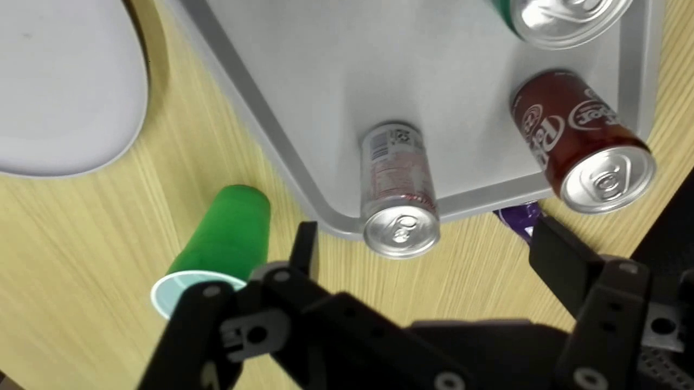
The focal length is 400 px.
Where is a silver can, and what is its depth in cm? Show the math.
Pixel: (398, 173)
Edges: (360, 196), (432, 184)
Size in the image = sqrt((432 - 360)^2 + (196 - 184)^2) = 73 px
Physical size: about 5.2 cm
Depth = focal length * physical size / size in the image = 400 * 5.2 / 73 = 28.5 cm
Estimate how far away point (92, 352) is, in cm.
62.3
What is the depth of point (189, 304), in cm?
10.0
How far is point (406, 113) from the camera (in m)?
0.330
